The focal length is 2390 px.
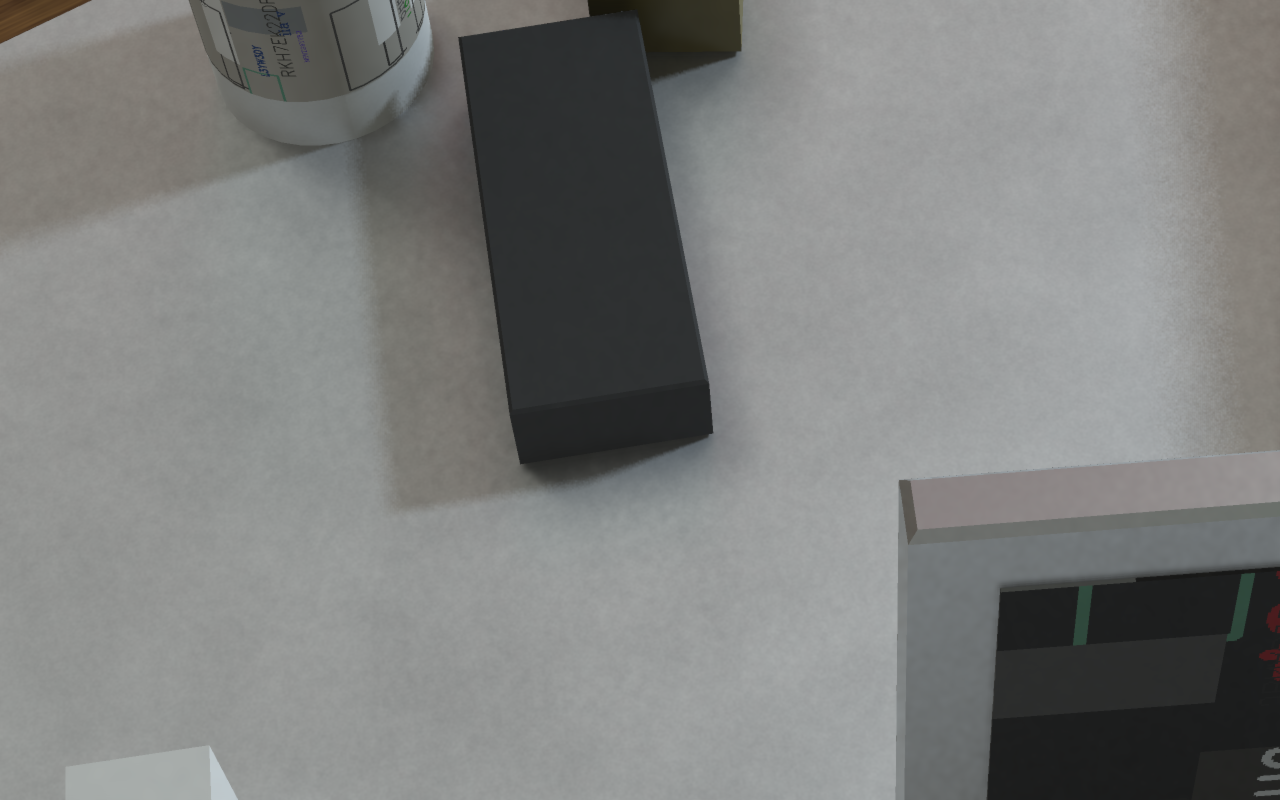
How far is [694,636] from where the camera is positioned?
45.4 cm

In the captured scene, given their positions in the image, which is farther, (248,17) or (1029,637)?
(248,17)

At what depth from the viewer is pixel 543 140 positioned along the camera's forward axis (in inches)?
19.57

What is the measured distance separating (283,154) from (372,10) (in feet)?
0.144

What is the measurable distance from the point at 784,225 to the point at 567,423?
0.237 feet

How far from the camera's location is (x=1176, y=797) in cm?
26.1

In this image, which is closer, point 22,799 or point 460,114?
point 22,799

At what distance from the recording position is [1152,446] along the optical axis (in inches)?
18.51

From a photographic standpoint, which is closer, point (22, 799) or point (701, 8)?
point (22, 799)

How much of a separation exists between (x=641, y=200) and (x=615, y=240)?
0.011m

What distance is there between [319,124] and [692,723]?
0.163 m

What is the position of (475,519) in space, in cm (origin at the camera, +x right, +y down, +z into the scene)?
(-3.3, 2.4, 47.2)

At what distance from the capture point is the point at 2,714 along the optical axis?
45.6 cm

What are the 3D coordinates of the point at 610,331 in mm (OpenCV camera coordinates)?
(-6, -13, 470)

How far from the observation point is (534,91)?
0.505 meters

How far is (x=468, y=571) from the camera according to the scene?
1.527 feet

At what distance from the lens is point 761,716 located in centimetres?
44.5

